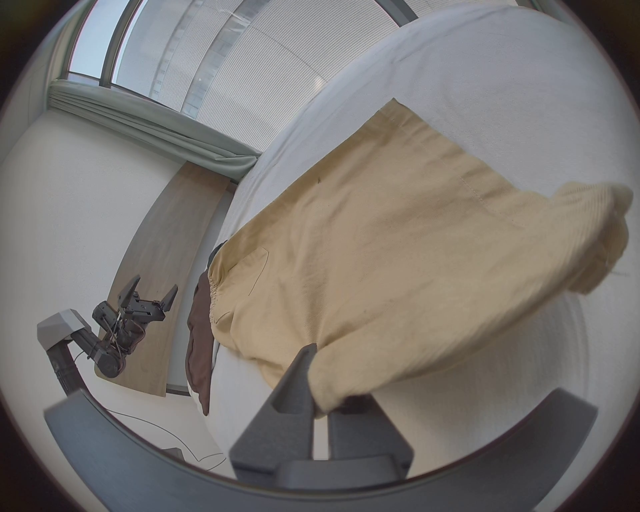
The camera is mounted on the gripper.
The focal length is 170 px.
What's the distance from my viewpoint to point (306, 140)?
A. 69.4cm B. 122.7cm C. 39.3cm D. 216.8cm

C

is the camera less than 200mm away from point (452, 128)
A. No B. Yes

B

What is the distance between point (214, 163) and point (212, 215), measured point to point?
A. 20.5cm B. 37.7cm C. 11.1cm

B

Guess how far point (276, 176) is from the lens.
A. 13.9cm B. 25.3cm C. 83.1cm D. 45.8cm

D

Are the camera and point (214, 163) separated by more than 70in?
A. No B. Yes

A

